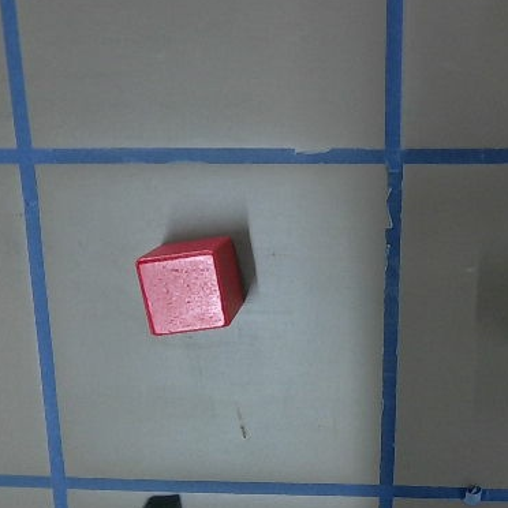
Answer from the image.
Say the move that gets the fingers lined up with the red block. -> 9.1 cm to the left and 2.7 cm up should do it.
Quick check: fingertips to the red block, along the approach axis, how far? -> Close to 21.9 cm.
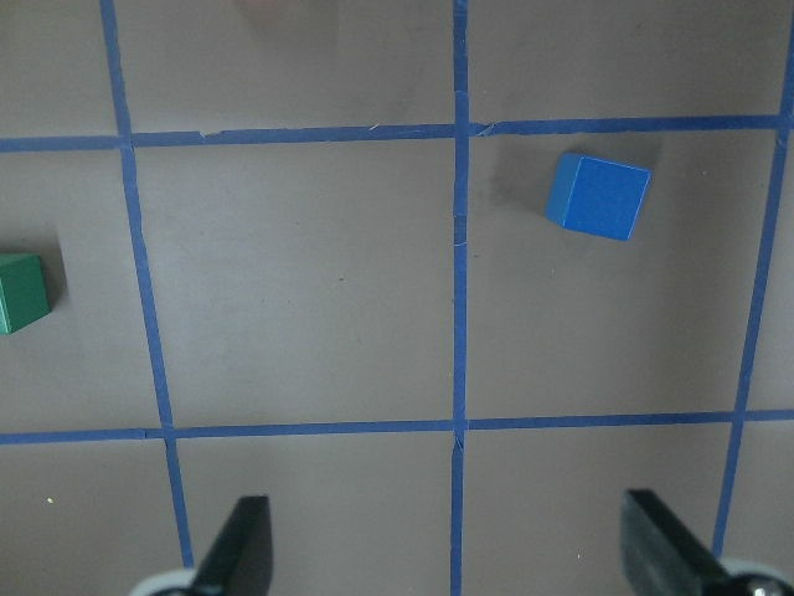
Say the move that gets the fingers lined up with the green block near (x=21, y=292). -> 29.1 cm to the left and 3.2 cm up should do it.
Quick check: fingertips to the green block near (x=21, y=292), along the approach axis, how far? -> Close to 26.7 cm.
